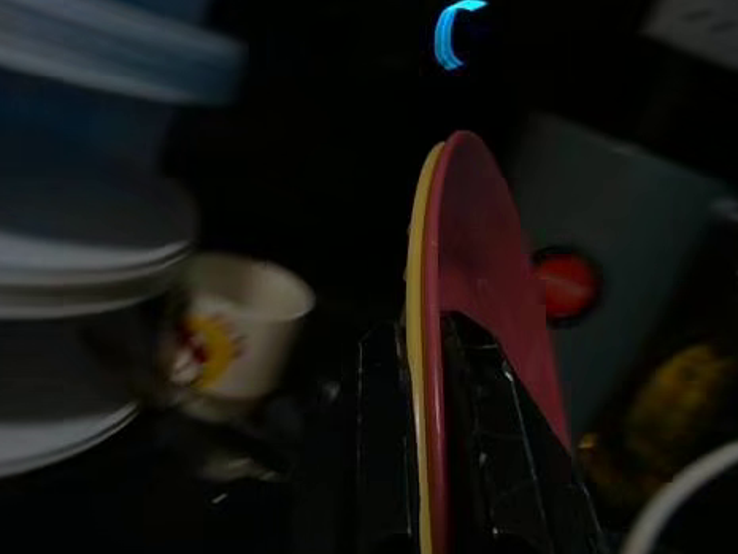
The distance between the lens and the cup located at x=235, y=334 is 36.1 centimetres.
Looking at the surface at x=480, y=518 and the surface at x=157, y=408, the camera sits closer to the surface at x=480, y=518.
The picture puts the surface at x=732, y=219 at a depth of 34.1 centimetres.
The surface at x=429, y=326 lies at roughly 9.0 centimetres from the camera.
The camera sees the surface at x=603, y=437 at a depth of 49.6 centimetres.
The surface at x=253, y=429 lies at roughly 38.7 centimetres from the camera.
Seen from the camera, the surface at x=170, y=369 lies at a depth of 37.4 centimetres.
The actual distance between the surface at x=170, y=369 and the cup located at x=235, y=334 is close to 4.7 centimetres.
